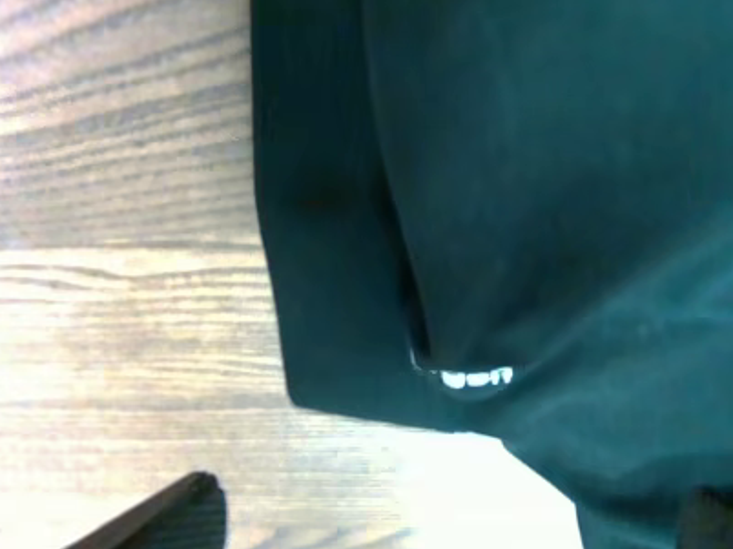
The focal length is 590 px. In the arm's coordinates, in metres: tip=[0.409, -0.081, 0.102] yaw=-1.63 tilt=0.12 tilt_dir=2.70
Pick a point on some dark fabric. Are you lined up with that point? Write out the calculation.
Dark fabric: pixel (646, 185)
Spot straight below the gripper: (470, 224)
Offset right in the picture ≈ 0.051 m
Offset up in the picture ≈ 0.016 m
Picture right, in the arm's axes = (cos(yaw), sin(yaw)) = (cos(-1.63), sin(-1.63)) = (-0.059, -0.998)
Picture up, in the arm's axes = (-sin(yaw), cos(yaw)) = (0.998, -0.059)
Move = offset right × picture right + offset up × picture up = 0.051 × (-0.059, -0.998) + 0.016 × (0.998, -0.059) = (0.013, -0.052) m
New position = tip + move = (0.409, -0.081) + (0.013, -0.052) = (0.422, -0.133) m
Length of the move = √(0.013² + (-0.052)²) = 0.054 m
Lined up (within 0.02 m)? 0.054 ≥ 0.02, so no
